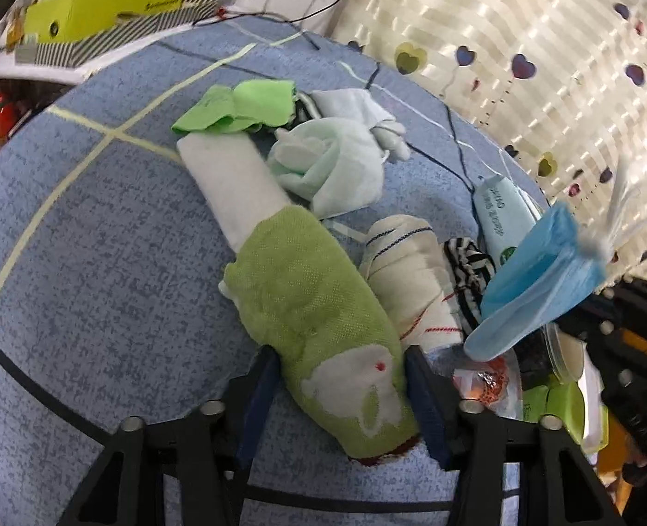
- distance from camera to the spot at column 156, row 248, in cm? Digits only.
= 12.8
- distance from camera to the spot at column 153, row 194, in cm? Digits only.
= 14.1
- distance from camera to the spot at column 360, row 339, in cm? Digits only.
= 9.6
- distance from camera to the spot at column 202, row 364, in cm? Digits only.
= 11.2
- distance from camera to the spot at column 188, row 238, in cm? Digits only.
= 13.9
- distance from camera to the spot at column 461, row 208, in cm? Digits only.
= 26.9
